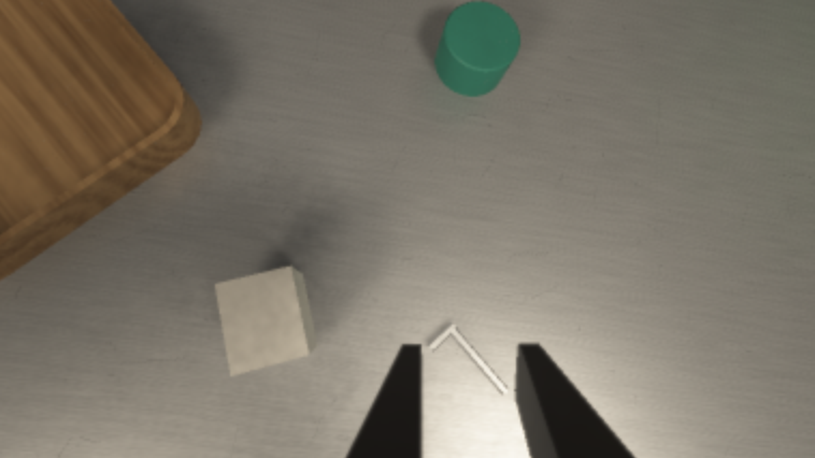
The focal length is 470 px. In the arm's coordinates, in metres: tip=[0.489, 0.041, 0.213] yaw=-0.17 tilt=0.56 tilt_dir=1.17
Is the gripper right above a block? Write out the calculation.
Block: at (265, 319)
Where the gripper would land: (403, 335)
Error right in the picture ≈ -0.063 m
Error up in the picture ≈ 0.010 m
Picture right, in the arm's axes = (cos(yaw), sin(yaw)) = (cos(-0.17), sin(-0.17)) = (0.986, -0.169)
Picture up, in the arm's axes = (-sin(yaw), cos(yaw)) = (0.169, 0.986)
Move = error right × picture right + error up × picture up = -0.063 × (0.986, -0.169) + 0.010 × (0.169, 0.986) = (-0.060, 0.021) m
Target = tip + move = (0.489, 0.041) + (-0.060, 0.021) = (0.429, 0.062) m
Distance to move = √((-0.060)² + 0.021²) = 0.064 m
Lined up (within 0.02 m)? 0.064 ≥ 0.02, so no
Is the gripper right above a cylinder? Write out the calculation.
Cylinder: at (476, 48)
Where the gripper would land: (403, 335)
Error right in the picture ≈ 0.036 m
Error up in the picture ≈ 0.152 m
Picture right, in the arm's axes = (cos(yaw), sin(yaw)) = (cos(-0.17), sin(-0.17)) = (0.986, -0.169)
Picture up, in the arm's axes = (-sin(yaw), cos(yaw)) = (0.169, 0.986)
Move = error right × picture right + error up × picture up = 0.036 × (0.986, -0.169) + 0.152 × (0.169, 0.986) = (0.061, 0.144) m
Target = tip + move = (0.489, 0.041) + (0.061, 0.144) = (0.550, 0.185) m
Distance to move = √(0.061² + 0.144²) = 0.156 m
Lined up (within 0.02 m)? 0.156 ≥ 0.02, so no
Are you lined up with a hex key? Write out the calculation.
Hex key: at (469, 351)
Where the gripper would land: (403, 335)
Error right in the picture ≈ 0.035 m
Error up in the picture ≈ -0.007 m
Picture right, in the arm's axes = (cos(yaw), sin(yaw)) = (cos(-0.17), sin(-0.17)) = (0.986, -0.169)
Picture up, in the arm's axes = (-sin(yaw), cos(yaw)) = (0.169, 0.986)
Move = error right × picture right + error up × picture up = 0.035 × (0.986, -0.169) + (-0.007) × (0.169, 0.986) = (0.033, -0.013) m
Target = tip + move = (0.489, 0.041) + (0.033, -0.013) = (0.522, 0.028) m
Distance to move = √(0.033² + (-0.013)²) = 0.035 m
Lined up (within 0.02 m)? 0.035 ≥ 0.02, so no
